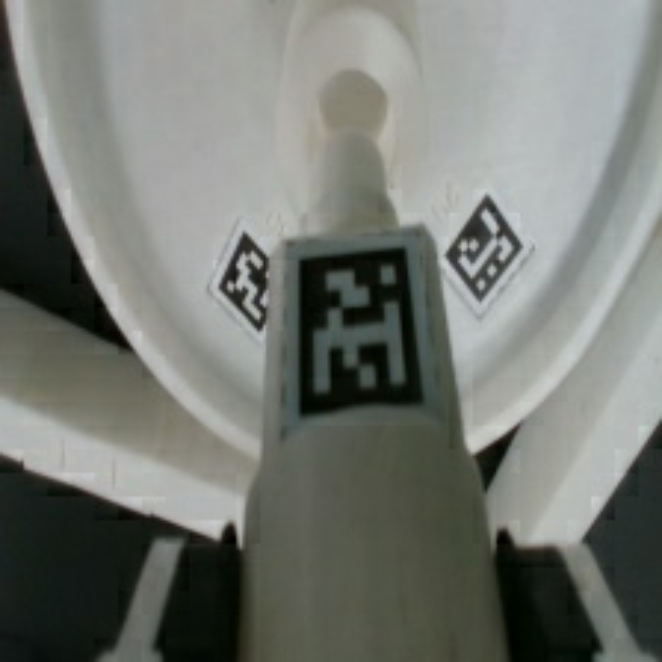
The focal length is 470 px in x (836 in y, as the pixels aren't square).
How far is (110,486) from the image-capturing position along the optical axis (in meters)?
0.192

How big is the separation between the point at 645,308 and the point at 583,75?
1.95 inches

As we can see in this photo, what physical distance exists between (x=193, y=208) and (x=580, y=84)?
136mm

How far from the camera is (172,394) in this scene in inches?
7.41

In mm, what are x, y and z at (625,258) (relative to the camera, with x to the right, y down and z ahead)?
(100, -13, 162)

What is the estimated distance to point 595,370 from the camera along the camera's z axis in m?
0.174

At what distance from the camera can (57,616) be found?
0.286m

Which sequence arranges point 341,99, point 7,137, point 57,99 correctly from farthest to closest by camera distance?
point 7,137, point 57,99, point 341,99

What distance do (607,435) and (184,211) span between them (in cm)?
16.4

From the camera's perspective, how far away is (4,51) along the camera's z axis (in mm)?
158

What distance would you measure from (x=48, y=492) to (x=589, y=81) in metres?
0.265

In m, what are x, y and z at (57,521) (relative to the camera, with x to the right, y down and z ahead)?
(-0.149, 0.059, 0.252)

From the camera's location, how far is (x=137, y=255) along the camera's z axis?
17.4 centimetres

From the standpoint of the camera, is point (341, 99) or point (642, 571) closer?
point (341, 99)

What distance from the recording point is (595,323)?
17.2 cm

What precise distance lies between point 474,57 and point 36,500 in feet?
0.800

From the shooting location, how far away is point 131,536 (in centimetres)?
25.4

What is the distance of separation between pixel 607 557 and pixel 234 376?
0.198 metres

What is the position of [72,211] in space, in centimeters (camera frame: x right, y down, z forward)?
(-8.8, -2.2, 15.7)

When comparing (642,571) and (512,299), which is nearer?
(512,299)

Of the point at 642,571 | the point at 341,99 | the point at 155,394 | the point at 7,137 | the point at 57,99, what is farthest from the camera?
the point at 642,571

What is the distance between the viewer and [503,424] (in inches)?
7.56
